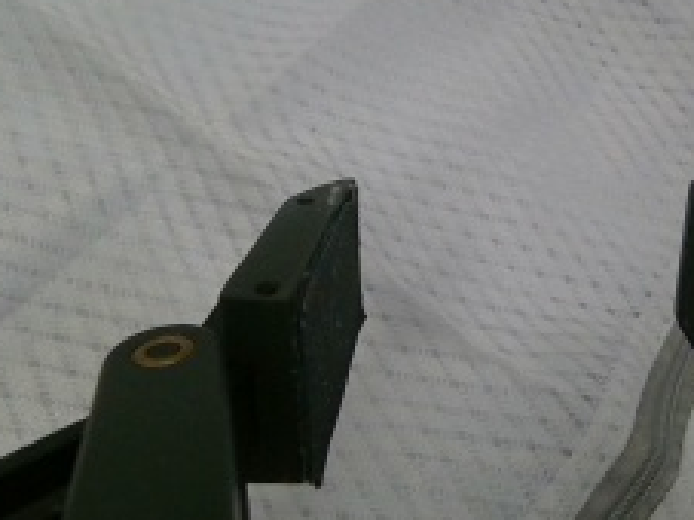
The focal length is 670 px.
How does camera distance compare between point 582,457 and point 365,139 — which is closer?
point 582,457

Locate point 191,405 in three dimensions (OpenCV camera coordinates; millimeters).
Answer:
(-14, 14, 67)

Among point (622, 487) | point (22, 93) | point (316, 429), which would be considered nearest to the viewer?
point (316, 429)

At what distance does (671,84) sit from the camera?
0.627 feet

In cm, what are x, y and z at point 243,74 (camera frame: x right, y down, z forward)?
(-2.6, -4.8, 17.7)

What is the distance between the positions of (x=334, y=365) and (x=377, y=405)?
62 millimetres

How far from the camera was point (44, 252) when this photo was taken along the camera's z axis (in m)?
0.156

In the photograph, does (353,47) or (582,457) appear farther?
(353,47)

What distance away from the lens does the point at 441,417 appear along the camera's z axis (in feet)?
0.493

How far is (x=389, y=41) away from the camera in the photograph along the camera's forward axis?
186mm

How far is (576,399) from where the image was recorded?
0.154 m

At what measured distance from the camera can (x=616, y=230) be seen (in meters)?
0.172

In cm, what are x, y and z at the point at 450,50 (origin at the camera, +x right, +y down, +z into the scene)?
(3.0, -6.1, 18.7)

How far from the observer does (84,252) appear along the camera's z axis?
0.516 ft

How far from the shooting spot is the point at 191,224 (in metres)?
0.161

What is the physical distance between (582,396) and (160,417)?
0.116 m

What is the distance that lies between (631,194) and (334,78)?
0.290ft

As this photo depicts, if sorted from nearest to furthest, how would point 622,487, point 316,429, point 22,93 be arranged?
point 316,429 < point 622,487 < point 22,93

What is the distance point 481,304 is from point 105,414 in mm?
109

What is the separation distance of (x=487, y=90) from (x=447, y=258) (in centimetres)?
5.4

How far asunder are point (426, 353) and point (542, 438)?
3.3cm

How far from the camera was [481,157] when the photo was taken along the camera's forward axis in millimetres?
176

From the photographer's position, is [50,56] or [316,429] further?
[50,56]
